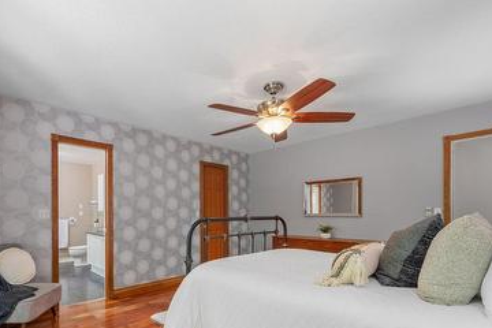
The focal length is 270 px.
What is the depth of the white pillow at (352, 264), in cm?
147.3
